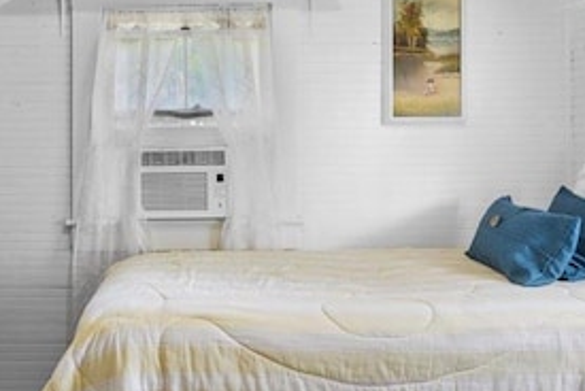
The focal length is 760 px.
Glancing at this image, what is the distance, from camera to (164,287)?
2598 millimetres

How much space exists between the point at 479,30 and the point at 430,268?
1409mm

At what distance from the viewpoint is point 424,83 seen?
384cm

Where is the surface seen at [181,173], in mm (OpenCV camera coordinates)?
(-542, -109, 3647)

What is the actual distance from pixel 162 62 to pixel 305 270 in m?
1.28

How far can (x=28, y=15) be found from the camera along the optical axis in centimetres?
359

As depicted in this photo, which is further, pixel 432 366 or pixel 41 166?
pixel 41 166

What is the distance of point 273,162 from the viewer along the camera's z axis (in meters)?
3.69

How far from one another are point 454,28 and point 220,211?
1466 mm

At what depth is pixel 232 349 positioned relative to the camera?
219cm

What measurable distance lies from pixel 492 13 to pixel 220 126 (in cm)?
146

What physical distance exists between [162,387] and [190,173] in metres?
1.64

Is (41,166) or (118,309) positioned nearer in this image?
(118,309)

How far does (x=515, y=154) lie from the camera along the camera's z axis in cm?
391

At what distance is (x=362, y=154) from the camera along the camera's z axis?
3.83m

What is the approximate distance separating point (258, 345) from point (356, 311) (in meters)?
0.33

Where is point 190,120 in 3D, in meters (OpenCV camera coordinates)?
(-0.50, -0.36, 3.62)

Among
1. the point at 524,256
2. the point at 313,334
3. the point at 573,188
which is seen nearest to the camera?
the point at 313,334

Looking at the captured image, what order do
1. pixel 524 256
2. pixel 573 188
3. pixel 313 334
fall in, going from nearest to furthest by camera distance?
pixel 313 334, pixel 524 256, pixel 573 188

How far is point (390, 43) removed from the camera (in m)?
3.82

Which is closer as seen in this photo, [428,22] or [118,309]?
[118,309]

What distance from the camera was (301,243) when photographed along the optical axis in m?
3.77

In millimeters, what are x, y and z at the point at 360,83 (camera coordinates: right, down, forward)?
(325, -554, 3817)
